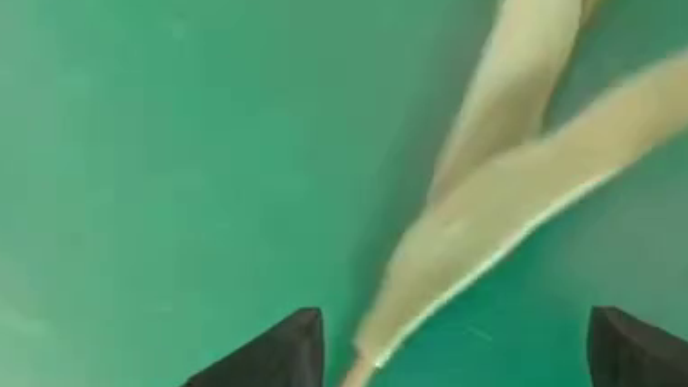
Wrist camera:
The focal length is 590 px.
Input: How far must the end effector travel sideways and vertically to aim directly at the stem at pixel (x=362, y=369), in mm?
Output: 20 millimetres left / 19 millimetres down.
